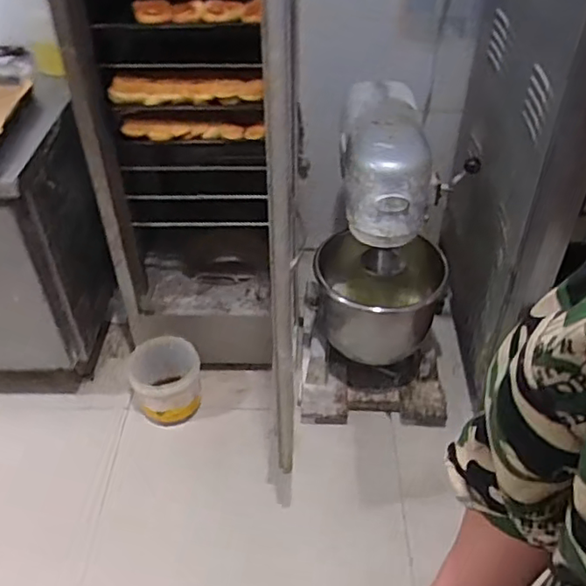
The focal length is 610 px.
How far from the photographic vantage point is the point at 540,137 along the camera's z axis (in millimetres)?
1261

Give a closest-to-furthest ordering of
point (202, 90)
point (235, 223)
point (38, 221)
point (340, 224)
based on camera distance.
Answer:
point (202, 90)
point (38, 221)
point (235, 223)
point (340, 224)

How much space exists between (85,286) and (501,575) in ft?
4.611

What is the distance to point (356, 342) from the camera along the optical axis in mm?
1611

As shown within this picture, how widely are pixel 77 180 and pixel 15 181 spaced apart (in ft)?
0.763

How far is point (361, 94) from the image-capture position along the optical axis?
149.4 cm

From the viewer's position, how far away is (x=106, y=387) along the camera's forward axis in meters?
1.864

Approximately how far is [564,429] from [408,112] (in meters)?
1.226

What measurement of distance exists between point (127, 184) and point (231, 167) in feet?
0.904

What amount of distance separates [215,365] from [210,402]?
12.5cm

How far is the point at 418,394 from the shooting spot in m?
1.708

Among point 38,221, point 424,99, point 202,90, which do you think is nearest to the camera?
point 202,90

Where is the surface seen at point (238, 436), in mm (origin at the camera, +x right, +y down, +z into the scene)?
(-157, 413, 1740)

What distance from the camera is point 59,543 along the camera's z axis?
59.78 inches

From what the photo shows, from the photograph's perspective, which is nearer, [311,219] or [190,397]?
[190,397]

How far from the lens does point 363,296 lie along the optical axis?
5.219ft

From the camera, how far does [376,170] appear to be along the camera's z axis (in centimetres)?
127.8

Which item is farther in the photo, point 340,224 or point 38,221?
point 340,224

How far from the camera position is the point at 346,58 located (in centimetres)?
164.5

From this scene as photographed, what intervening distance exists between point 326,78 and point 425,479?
1133 mm

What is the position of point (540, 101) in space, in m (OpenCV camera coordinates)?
(0.495, -0.383, 1.210)

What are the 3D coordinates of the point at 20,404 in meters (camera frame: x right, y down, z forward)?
(-0.818, 0.335, 1.819)
